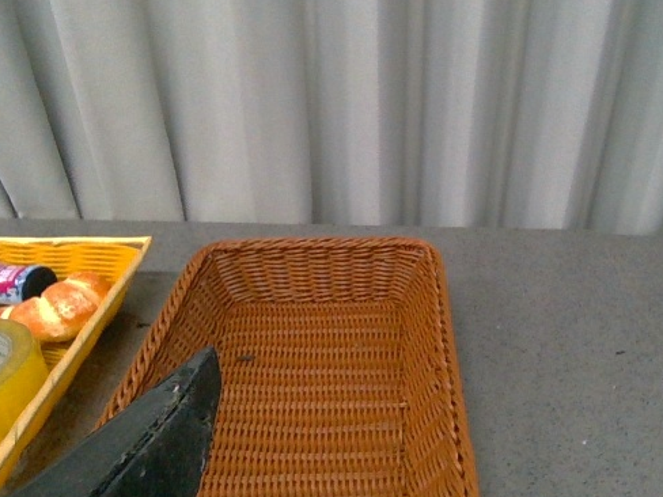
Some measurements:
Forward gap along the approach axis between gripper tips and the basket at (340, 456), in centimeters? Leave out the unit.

19.1

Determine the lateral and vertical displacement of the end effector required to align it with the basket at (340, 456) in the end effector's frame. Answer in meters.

left: 0.044, down: 0.272

